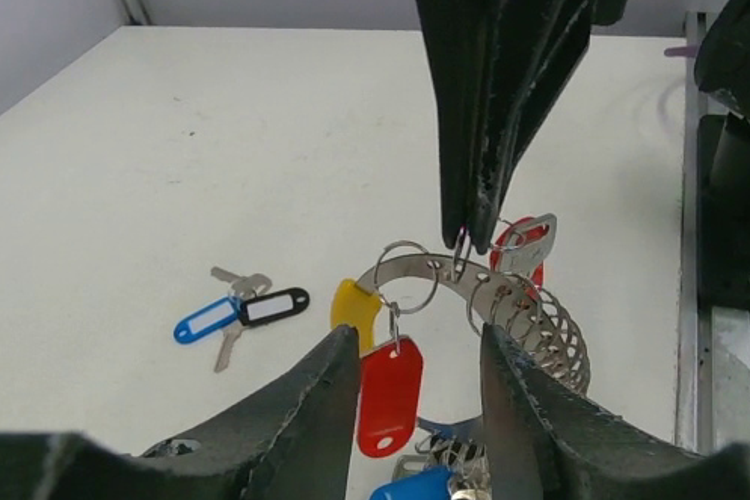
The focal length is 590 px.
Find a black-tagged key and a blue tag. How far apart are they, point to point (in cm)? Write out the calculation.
Black-tagged key: pixel (267, 308), depth ≈ 39.5 cm
Blue tag: pixel (418, 497), depth ≈ 28.8 cm
Gap in the image plane ≈ 13.2 cm
Depth gap = 39.5 - 28.8 = 10.7 cm
Straight-line distance = √(gap in the image plane² + depth gap²) = √(13.2² + 10.7²) = 17.0 cm
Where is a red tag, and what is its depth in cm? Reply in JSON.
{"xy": [388, 372], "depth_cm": 19.7}
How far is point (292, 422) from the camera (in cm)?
8.5
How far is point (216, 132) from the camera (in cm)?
56.5
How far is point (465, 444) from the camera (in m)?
0.30
